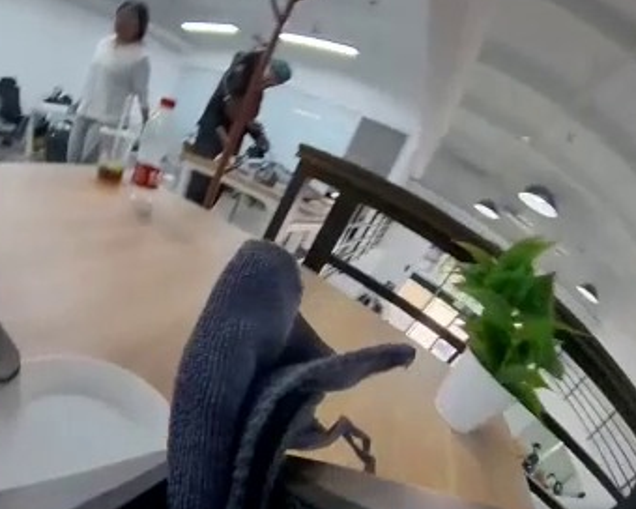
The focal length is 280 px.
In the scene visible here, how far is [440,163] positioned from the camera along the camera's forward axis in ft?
20.164

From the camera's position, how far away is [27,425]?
0.085 m

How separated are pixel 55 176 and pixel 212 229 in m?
0.370

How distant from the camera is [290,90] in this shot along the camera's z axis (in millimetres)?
5168

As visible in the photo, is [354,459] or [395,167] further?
[395,167]

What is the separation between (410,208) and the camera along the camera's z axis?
0.709 meters

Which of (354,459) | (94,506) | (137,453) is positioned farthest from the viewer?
(354,459)

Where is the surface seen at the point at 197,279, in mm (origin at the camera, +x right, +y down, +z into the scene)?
(-159, 31, 356)

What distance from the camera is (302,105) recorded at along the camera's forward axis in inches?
205.42

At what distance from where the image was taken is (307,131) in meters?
5.314

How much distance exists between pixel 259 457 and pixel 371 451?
231 mm

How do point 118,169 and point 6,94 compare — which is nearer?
point 118,169

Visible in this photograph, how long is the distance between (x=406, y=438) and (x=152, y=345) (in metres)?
0.298

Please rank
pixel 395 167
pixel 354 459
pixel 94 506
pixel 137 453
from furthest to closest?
pixel 395 167
pixel 354 459
pixel 137 453
pixel 94 506

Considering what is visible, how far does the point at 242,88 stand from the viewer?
99.5cm

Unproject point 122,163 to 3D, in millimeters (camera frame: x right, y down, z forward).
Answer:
(-453, -246, 581)

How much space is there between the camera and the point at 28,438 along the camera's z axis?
8.0 centimetres

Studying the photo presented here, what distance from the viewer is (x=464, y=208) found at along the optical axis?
6275mm

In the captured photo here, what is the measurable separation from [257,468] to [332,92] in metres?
5.791

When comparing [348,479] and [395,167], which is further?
[395,167]

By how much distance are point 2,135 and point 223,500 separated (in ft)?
16.756

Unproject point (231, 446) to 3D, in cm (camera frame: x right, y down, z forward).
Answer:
(-2.0, 5.1, 6.2)

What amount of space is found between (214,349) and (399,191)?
2.310ft
